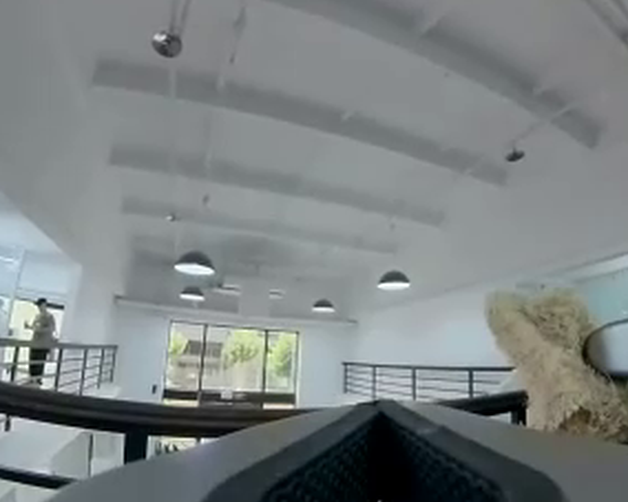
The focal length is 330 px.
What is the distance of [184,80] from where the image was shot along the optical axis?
321.8cm

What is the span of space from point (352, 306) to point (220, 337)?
10.854 ft

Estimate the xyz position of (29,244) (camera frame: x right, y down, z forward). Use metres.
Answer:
(-4.563, -0.078, 4.307)

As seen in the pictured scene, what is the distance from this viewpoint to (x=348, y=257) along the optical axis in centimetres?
750.1

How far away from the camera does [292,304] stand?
7687mm

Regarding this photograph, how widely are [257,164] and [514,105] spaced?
137.83 inches

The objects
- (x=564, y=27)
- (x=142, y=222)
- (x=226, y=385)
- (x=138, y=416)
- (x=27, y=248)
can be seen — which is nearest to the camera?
(x=138, y=416)

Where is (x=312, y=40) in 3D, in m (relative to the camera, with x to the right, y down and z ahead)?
(0.001, -1.958, 2.756)

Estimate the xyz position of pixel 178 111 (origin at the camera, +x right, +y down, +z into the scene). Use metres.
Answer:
(-1.649, -1.697, 3.645)

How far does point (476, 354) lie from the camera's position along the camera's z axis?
5074mm

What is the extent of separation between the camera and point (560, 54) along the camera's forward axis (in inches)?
96.82

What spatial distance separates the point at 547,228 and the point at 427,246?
2565 millimetres

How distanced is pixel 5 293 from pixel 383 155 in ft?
20.496

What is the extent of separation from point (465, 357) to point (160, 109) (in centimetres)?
592.3

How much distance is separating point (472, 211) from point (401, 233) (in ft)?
5.005

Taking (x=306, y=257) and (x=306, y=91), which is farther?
(x=306, y=257)

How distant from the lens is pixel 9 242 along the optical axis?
164.68 inches

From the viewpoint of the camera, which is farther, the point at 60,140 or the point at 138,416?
the point at 60,140

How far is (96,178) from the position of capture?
163.66 inches

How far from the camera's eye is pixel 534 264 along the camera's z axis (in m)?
4.349

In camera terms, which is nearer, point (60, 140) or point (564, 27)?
point (564, 27)

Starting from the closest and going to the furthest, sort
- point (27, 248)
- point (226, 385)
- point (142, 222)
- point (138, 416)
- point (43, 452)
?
point (138, 416)
point (43, 452)
point (27, 248)
point (142, 222)
point (226, 385)

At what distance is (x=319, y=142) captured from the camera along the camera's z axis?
4.281m
